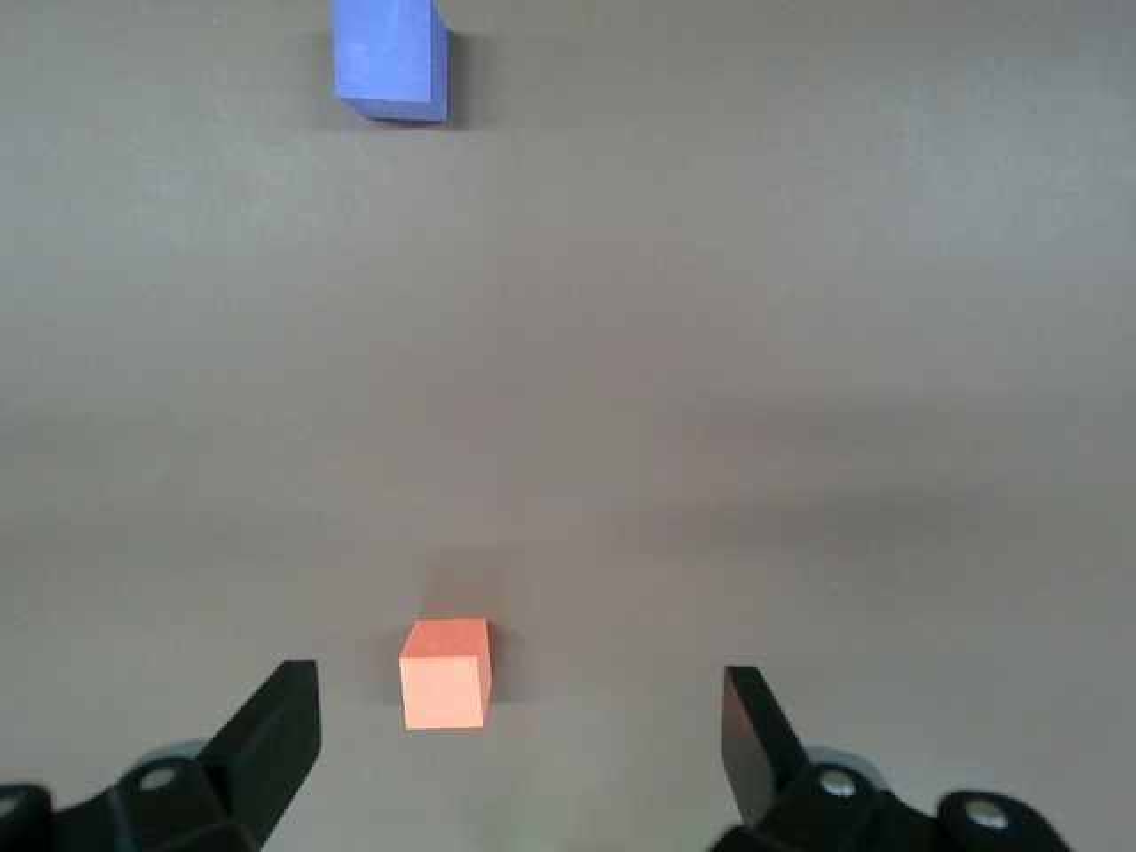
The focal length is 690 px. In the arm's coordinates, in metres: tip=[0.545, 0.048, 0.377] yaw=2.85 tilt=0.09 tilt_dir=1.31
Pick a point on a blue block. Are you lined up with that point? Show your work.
Blue block: pixel (393, 57)
Spot straight below the gripper: (551, 405)
Gap right in the picture ≈ -0.093 m
Gap up in the picture ≈ 0.228 m
Picture right, in the arm's axes = (cos(yaw), sin(yaw)) = (cos(2.85), sin(2.85)) = (-0.958, 0.287)
Picture up, in the arm's axes = (-sin(yaw), cos(yaw)) = (-0.287, -0.958)
Move = gap right × picture right + gap up × picture up = -0.093 × (-0.958, 0.287) + 0.228 × (-0.287, -0.958) = (0.024, -0.245) m
Goal = tip + move = (0.545, 0.048) + (0.024, -0.245) = (0.569, -0.197) m
Length of the move = √(0.024² + (-0.245)²) = 0.246 m
Lined up (within 0.02 m)? 0.246 ≥ 0.02, so no
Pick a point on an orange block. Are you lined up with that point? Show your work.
Orange block: pixel (444, 661)
Spot straight below the gripper: (551, 405)
Gap right in the picture ≈ -0.084 m
Gap up in the picture ≈ -0.187 m
Picture right, in the arm's axes = (cos(yaw), sin(yaw)) = (cos(2.85), sin(2.85)) = (-0.958, 0.287)
Picture up, in the arm's axes = (-sin(yaw), cos(yaw)) = (-0.287, -0.958)
Move = gap right × picture right + gap up × picture up = -0.084 × (-0.958, 0.287) + (-0.187) × (-0.287, -0.958) = (0.134, 0.155) m
Goal = tip + move = (0.545, 0.048) + (0.134, 0.155) = (0.679, 0.203) m
Length of the move = √(0.134² + 0.155²) = 0.205 m
Lined up (within 0.02 m)? 0.205 ≥ 0.02, so no
